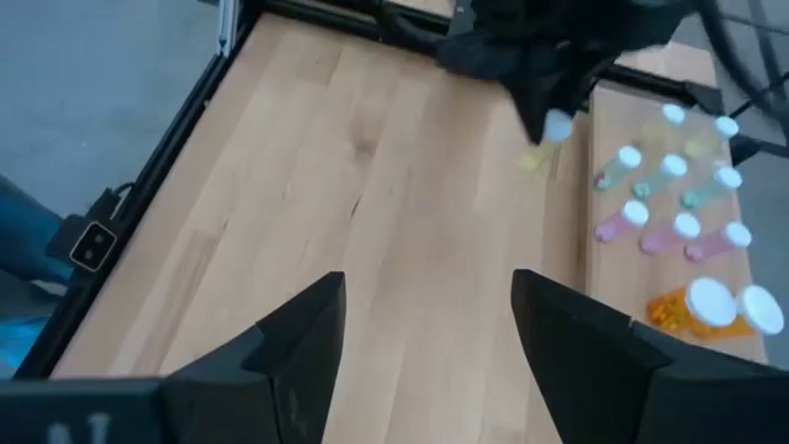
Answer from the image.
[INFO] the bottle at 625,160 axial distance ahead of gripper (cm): 34.0
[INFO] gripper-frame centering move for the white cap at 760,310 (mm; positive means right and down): 334, 154
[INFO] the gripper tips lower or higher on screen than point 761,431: higher
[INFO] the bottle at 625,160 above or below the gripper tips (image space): above
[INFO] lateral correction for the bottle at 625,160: right
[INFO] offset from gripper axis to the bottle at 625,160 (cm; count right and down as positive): 24.7, 3.8
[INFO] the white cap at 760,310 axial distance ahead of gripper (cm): 22.1
